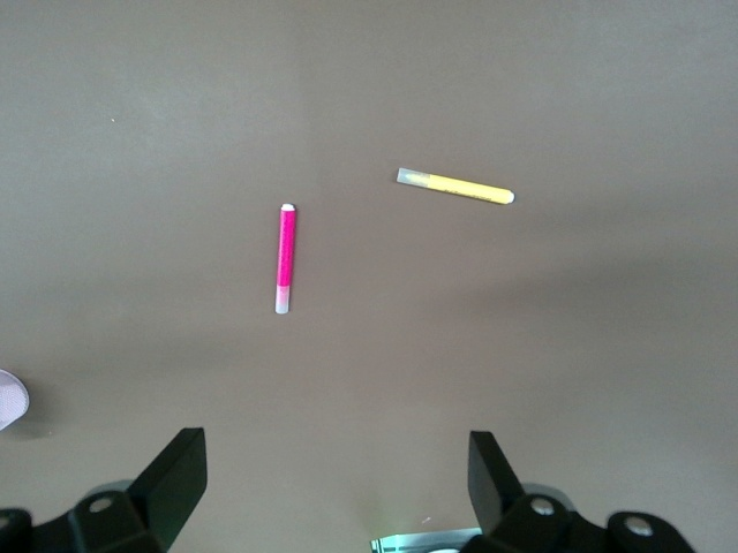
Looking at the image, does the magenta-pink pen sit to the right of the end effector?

Nope.

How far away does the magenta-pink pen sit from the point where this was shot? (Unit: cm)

The photo places the magenta-pink pen at a depth of 52.8 centimeters.

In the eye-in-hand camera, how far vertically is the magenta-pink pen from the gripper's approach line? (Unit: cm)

Relative to where the jaws point in the wrist view, the magenta-pink pen is 4.6 centimeters up.

